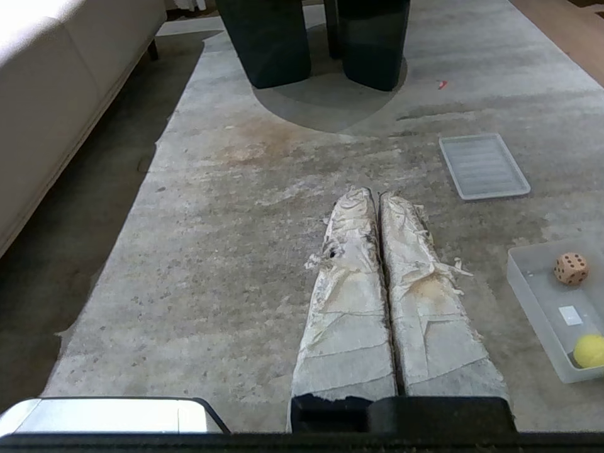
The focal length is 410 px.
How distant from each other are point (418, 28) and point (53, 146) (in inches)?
61.22

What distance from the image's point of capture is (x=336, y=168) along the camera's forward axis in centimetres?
118.2

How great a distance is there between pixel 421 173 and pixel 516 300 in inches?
17.82

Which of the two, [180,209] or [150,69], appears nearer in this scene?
[180,209]

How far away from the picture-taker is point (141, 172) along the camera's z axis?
132.0cm

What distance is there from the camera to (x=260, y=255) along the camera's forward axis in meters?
1.00

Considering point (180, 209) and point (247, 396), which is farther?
point (180, 209)

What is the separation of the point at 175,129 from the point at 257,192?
1.686 feet

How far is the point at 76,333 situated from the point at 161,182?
50.3cm

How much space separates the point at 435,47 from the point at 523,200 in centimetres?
97.7

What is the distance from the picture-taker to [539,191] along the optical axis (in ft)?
3.25

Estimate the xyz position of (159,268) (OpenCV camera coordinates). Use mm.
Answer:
(-344, 102, 1019)

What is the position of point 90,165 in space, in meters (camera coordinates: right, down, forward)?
(-0.685, -0.199, 1.385)

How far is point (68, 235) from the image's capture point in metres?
1.16

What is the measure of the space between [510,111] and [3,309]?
59.59 inches

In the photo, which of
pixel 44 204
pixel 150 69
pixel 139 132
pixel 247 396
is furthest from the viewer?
pixel 150 69

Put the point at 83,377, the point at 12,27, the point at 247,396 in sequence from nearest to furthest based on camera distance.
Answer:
the point at 247,396 < the point at 83,377 < the point at 12,27

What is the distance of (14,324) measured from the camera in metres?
0.97

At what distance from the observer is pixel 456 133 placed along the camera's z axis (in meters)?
1.22

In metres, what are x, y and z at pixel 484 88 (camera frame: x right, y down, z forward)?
(0.653, -0.495, 1.384)

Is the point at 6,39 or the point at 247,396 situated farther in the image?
the point at 6,39

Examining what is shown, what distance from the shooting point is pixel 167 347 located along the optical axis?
0.86 m

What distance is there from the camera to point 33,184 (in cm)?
102.2
